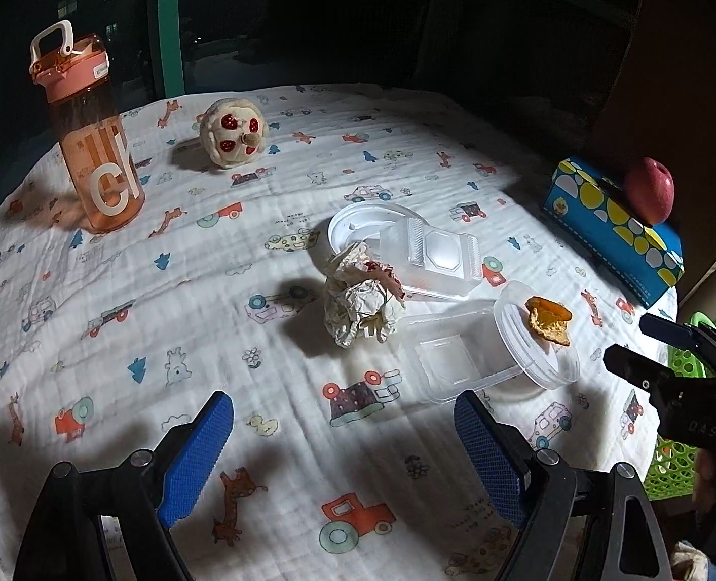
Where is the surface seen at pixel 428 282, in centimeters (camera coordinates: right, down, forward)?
(5.4, -0.7, 23.4)

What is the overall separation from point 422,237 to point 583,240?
290 mm

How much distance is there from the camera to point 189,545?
11.3 centimetres

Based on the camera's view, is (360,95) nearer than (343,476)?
No

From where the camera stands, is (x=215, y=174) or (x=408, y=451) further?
(x=215, y=174)

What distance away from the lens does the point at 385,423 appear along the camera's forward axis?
0.183 m

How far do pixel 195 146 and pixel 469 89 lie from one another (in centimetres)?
66.2

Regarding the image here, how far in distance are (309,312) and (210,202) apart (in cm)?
17.6

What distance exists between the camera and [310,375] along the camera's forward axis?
0.197 m

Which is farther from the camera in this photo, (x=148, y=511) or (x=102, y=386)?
(x=102, y=386)

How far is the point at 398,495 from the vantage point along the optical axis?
0.504 feet

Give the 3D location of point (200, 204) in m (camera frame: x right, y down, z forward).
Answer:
(-0.166, -0.095, 0.293)

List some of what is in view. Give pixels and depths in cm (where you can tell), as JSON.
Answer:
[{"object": "orange translucent drinking bottle", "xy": [89, 138]}, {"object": "white round lid", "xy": [358, 221], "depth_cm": 29.4}, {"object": "round tabletop", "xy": [104, 290], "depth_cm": 20.8}]

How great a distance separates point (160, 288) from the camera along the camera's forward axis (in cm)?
22.1

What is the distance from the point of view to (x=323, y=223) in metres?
0.292

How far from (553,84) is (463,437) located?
734 millimetres

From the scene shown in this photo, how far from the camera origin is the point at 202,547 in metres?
0.114

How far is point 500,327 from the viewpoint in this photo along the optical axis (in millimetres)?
206
